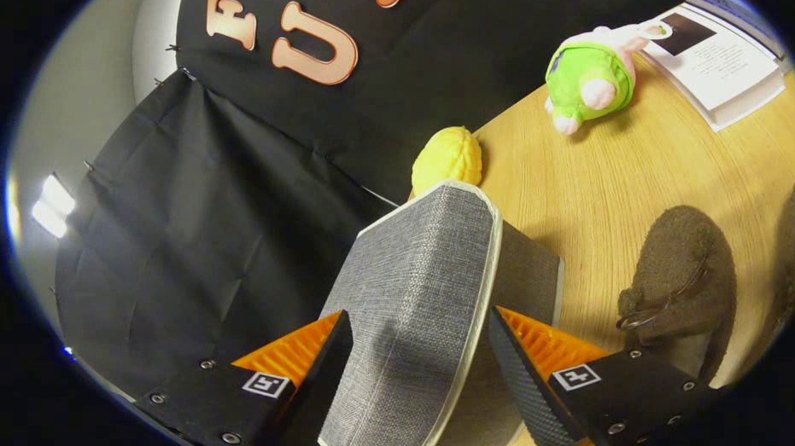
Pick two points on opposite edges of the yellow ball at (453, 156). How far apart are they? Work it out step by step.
Real size ≈ 12.6 cm
Edges: (413, 164), (481, 152)
Size in pixels = sqrt((481 - 413)^2 + (164 - 152)^2) = 69 px
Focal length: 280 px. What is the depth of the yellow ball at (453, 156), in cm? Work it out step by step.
Distance = focal length * real size / size in pixels = 280 * 12.6 / 69 = 51.1 cm
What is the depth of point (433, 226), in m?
0.176
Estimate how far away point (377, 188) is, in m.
1.046
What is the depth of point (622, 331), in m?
0.157
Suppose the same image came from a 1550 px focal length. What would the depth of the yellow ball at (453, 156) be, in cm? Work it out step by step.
Distance = focal length * real size / size in pixels = 1550 * 12.6 / 69 = 283.0 cm
